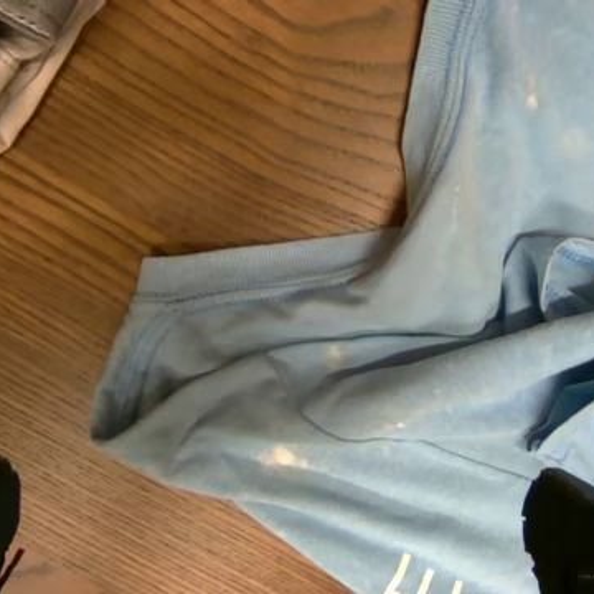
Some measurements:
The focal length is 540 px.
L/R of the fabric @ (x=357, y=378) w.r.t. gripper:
Right
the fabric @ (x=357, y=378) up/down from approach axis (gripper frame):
2.1 inches down
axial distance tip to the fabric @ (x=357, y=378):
4.4 inches
